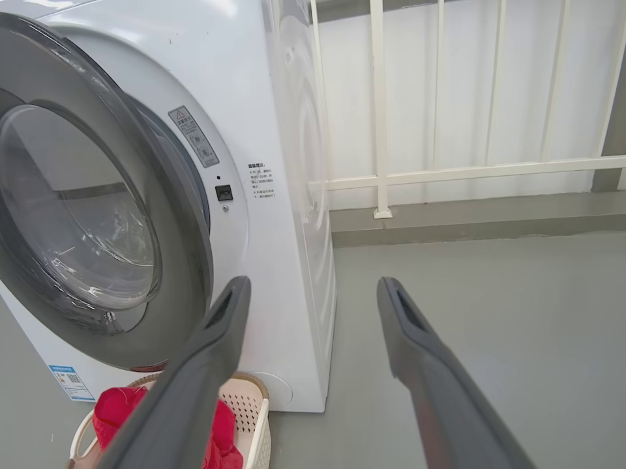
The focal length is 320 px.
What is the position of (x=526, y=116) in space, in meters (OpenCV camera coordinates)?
(0.754, -0.419, 1.132)

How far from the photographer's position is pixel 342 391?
64.8 centimetres

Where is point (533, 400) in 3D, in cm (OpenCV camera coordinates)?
(39.7, 30.1, 57.5)

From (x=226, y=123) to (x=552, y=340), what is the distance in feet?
2.585

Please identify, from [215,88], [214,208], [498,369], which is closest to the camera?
[215,88]

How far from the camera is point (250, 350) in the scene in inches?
21.12

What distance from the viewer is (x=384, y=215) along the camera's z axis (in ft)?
4.039

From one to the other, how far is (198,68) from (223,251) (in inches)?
9.87

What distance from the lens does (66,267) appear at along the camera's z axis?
1.722 ft

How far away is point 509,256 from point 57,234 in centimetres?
117.9

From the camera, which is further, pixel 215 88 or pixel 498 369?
pixel 498 369

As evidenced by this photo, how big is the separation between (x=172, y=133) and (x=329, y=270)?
43.6 centimetres

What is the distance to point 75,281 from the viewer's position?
518mm

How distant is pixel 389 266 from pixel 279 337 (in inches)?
24.46

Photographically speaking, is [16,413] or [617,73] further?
[617,73]

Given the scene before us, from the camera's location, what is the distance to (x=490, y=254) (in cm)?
105.0

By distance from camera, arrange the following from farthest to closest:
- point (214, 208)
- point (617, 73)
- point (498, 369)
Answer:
point (617, 73), point (498, 369), point (214, 208)

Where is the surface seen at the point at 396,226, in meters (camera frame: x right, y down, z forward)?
(0.303, -0.030, 1.185)

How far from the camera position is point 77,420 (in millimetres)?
652

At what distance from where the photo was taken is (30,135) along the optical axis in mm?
419

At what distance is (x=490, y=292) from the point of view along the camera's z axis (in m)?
0.879

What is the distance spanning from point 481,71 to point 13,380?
5.546ft

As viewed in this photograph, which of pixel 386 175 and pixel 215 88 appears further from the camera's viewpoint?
pixel 386 175
